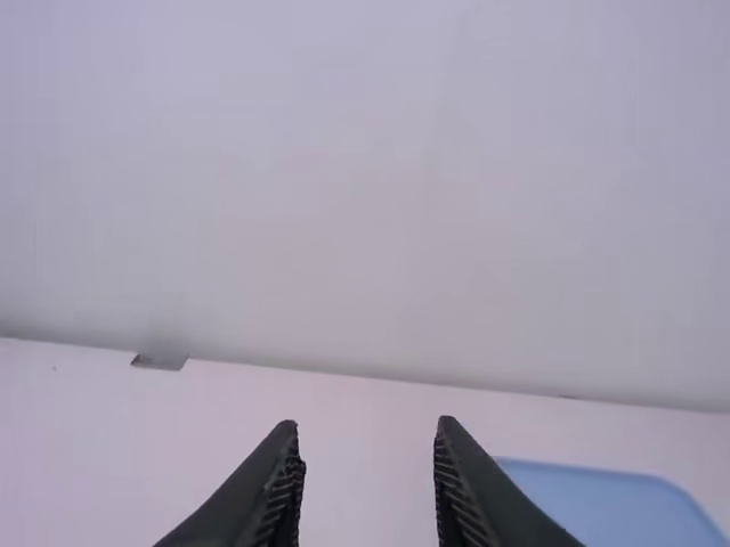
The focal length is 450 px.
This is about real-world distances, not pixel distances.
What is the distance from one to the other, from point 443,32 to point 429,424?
1.469ft

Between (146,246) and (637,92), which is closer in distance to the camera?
(637,92)

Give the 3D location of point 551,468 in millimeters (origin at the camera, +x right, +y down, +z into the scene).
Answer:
(208, 213, 498)

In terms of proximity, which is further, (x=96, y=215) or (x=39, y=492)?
(x=96, y=215)

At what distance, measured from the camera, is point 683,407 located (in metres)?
0.66

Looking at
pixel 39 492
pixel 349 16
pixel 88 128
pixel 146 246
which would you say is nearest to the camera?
pixel 39 492

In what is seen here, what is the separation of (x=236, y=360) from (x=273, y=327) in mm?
77

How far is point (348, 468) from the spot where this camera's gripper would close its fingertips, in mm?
407

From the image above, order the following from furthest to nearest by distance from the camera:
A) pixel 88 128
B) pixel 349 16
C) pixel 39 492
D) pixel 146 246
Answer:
1. pixel 146 246
2. pixel 88 128
3. pixel 349 16
4. pixel 39 492

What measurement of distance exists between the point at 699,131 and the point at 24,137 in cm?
79.3

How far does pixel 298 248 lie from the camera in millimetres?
574

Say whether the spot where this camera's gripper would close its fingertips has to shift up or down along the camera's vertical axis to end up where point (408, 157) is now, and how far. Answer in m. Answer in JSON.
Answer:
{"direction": "up", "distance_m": 0.178}

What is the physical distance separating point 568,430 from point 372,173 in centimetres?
40.8

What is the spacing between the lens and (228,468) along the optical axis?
1.466ft

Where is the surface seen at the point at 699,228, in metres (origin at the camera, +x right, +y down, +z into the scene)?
(0.421, -0.064, 0.559)

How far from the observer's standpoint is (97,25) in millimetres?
482

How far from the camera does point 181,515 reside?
39.3cm

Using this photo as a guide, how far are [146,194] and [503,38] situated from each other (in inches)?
17.77

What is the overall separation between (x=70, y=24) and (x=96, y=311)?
13.76 inches

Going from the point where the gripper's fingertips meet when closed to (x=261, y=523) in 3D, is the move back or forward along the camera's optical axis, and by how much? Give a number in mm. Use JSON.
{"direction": "back", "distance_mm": 28}

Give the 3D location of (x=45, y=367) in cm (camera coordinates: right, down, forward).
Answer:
(-39.8, 11.0, 54.9)

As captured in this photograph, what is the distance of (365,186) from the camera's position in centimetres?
54.2

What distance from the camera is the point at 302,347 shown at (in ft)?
2.06

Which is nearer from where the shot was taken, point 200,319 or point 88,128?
point 88,128

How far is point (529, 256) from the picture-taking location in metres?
0.58

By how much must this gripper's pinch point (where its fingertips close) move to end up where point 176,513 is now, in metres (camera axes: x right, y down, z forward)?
(-0.170, 0.174, 0.299)

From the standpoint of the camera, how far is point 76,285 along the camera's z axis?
1.948 ft
